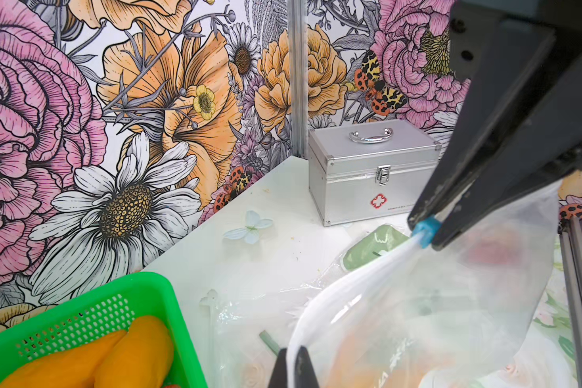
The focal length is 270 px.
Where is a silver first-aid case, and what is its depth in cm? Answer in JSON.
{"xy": [371, 162], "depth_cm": 55.1}
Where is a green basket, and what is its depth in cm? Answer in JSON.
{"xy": [135, 295], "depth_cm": 41.2}
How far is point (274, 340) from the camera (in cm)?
42.8
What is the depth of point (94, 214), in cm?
44.6
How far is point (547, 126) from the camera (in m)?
0.091
